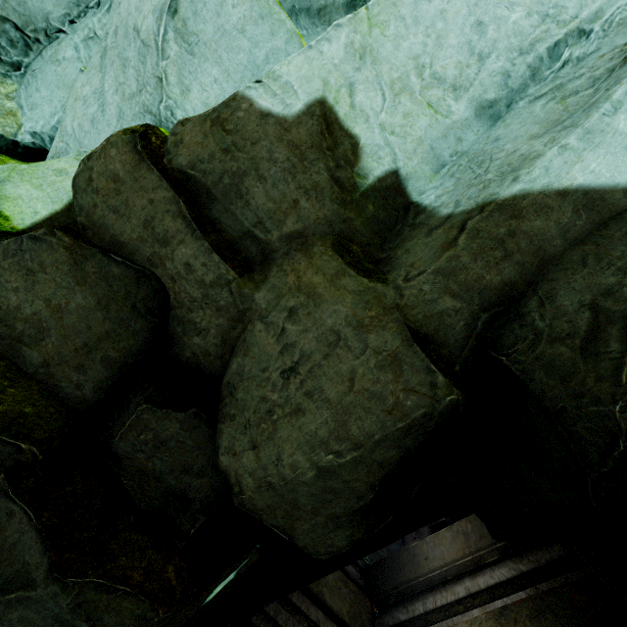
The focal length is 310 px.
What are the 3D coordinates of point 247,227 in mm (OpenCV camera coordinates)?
(-433, -561, 2051)

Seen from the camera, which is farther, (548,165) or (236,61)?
(236,61)

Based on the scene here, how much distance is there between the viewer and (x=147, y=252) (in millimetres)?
2066

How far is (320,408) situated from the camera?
1791 millimetres

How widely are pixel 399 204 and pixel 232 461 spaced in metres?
2.00

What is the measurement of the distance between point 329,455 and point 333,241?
1270 millimetres

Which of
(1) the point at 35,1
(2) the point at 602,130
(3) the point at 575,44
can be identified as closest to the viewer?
(2) the point at 602,130

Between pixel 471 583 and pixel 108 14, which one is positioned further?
pixel 471 583

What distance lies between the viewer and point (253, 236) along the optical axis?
2.06 metres

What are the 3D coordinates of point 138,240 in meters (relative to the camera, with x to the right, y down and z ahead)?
(-1.15, -0.48, 2.06)

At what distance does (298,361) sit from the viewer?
73.9 inches

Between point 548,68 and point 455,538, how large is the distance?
5997 millimetres

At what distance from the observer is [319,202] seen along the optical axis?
1.97 metres

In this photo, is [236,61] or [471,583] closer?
[236,61]

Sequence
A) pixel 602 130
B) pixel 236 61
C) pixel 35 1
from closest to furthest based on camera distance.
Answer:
pixel 602 130 < pixel 236 61 < pixel 35 1

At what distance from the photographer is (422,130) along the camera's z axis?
1.96m

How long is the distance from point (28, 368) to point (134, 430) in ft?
2.61

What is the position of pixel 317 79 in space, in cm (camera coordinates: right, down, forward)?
(3, -142, 191)

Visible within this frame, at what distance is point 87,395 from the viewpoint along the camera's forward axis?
6.97ft

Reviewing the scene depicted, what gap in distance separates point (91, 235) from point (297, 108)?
1.59m

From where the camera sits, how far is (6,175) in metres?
2.43

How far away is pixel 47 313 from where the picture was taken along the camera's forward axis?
2.06 meters

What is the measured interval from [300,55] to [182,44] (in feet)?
4.88
